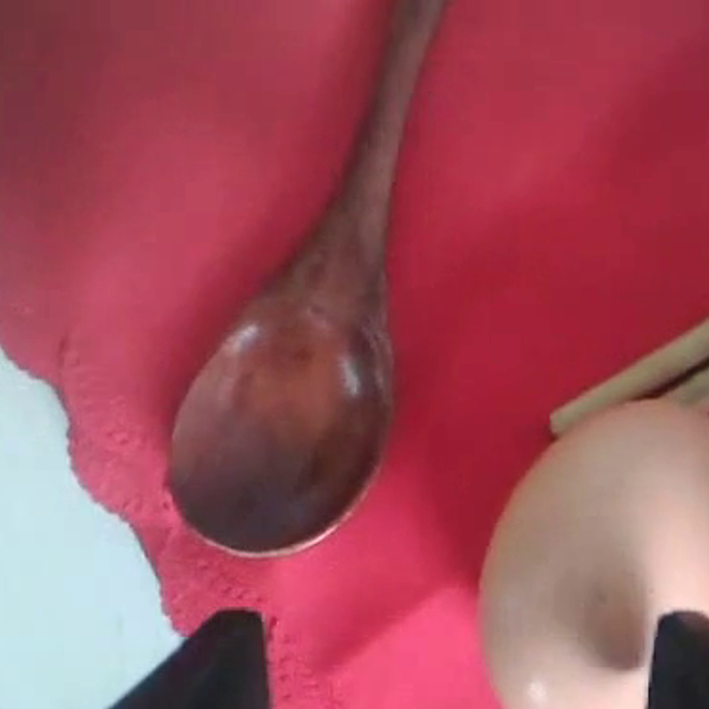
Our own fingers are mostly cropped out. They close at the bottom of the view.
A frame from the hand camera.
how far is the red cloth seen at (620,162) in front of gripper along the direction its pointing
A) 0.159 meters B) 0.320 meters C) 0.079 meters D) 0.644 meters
C

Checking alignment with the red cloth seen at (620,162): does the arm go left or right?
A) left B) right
B

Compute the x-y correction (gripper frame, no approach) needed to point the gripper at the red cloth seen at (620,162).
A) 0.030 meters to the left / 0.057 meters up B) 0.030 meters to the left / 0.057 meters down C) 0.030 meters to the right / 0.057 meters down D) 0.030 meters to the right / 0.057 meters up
D

